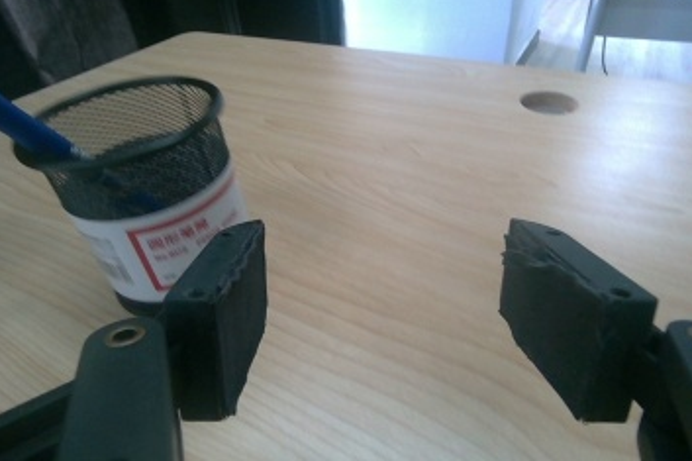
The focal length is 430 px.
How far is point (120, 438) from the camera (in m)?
0.047
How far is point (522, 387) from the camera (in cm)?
18.2
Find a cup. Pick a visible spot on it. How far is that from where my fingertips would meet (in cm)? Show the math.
Where the fingertips would meet: at (381, 250), depth ≈ 11.2 cm
Cup: at (148, 191), depth ≈ 17.8 cm
Forward = object depth - fingertip depth = 17.8 - 11.2 = 6.6 cm
Right of the fingertips ≈ -9.2 cm
Down from the fingertips ≈ -2.1 cm
Straight-line distance = √(forward² + right² + down²) = √(6.6² + (-9.2)² + (-2.1)²) = 11.5 cm
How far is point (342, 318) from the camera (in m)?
0.217
